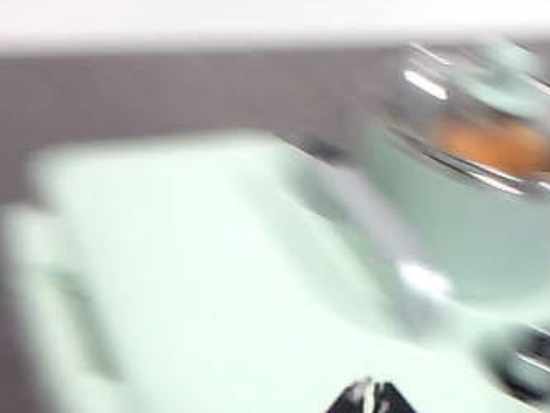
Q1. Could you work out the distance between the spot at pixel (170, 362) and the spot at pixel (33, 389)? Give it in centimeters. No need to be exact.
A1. 13

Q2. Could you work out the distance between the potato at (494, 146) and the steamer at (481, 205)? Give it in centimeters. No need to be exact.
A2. 6

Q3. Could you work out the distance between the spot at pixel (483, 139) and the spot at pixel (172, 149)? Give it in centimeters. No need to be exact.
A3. 19

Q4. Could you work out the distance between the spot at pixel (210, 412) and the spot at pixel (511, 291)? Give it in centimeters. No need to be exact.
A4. 21

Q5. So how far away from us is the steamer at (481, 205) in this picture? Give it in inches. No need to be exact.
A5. 16

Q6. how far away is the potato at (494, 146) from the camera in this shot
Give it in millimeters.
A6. 450

